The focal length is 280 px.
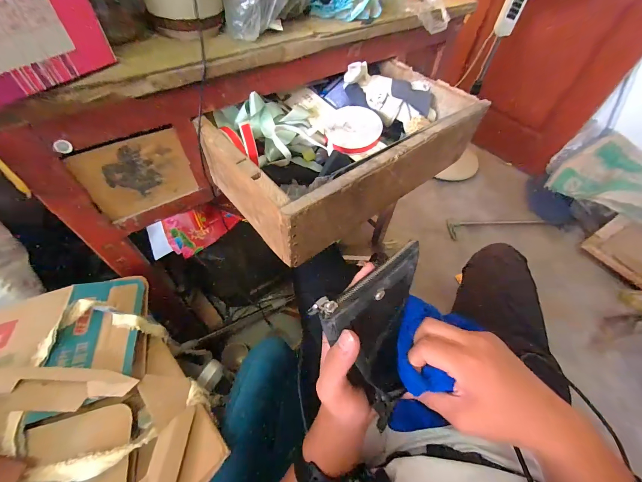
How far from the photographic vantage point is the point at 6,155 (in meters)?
0.284

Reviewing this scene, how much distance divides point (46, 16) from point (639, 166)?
185.8cm

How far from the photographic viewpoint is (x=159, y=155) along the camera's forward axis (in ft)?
1.279

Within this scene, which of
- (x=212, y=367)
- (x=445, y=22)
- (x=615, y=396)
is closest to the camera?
(x=212, y=367)

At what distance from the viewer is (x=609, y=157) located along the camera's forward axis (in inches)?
48.61

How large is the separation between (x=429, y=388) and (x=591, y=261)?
1353 mm

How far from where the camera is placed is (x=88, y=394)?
31.0 centimetres

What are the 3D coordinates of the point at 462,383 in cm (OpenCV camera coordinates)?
(12.1, 12.2, 23.9)

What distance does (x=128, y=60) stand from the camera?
0.318 meters

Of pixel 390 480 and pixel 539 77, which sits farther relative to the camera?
pixel 539 77

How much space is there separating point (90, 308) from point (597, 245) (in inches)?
67.61

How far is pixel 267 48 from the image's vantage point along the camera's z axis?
374 millimetres

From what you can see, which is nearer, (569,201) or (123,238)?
(123,238)

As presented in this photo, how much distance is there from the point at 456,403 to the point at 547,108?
166.4 cm

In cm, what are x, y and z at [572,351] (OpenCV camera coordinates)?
(88.4, 38.9, 97.9)

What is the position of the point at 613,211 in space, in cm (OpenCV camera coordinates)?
(119.6, -12.0, 113.8)

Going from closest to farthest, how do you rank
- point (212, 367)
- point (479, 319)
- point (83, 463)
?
point (83, 463), point (212, 367), point (479, 319)

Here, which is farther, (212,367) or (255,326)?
(255,326)

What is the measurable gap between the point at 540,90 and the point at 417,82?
1.321 metres

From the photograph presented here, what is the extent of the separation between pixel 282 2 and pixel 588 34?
1468 mm

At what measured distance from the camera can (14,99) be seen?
0.818 feet

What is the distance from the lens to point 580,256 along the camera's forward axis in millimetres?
1167

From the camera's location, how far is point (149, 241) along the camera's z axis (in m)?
0.655
